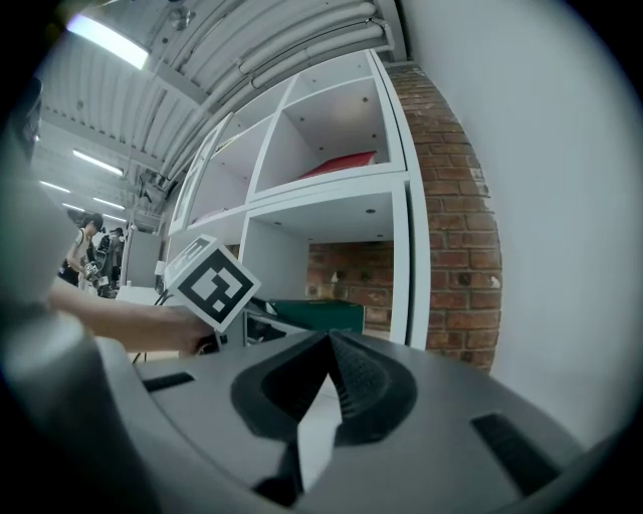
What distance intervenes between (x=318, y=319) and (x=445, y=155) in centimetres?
67.6

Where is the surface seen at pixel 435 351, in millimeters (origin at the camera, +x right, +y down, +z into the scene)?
(327, 283, 341)

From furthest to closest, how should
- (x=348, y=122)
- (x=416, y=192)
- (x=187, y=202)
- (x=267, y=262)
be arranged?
(x=187, y=202) → (x=348, y=122) → (x=267, y=262) → (x=416, y=192)

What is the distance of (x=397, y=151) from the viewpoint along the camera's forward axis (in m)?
0.171

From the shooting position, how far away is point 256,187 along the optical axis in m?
0.282

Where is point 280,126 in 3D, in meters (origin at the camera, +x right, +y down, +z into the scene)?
(-0.116, -0.346, 0.327)

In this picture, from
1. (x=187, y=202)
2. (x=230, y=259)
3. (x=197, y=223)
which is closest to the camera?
(x=230, y=259)

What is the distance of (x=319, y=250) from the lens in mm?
549

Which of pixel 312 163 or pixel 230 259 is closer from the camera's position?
pixel 230 259

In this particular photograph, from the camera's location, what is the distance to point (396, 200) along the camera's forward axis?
0.160 meters

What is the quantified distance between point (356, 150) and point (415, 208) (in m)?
0.436

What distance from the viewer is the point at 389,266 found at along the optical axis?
439 mm

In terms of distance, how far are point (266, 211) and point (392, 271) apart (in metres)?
0.377

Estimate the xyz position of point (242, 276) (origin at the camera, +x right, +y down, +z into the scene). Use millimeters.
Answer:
(-78, 20, 134)

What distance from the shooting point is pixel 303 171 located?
1.413 feet

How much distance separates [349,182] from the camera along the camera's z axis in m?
0.193

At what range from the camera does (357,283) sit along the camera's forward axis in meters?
0.473

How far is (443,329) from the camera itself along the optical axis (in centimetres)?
34.5

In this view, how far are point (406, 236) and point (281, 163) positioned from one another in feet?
1.141

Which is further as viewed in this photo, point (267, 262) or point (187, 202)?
point (187, 202)

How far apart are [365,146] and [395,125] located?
311mm

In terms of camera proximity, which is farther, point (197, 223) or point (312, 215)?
point (197, 223)

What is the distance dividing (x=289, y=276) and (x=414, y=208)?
325 millimetres
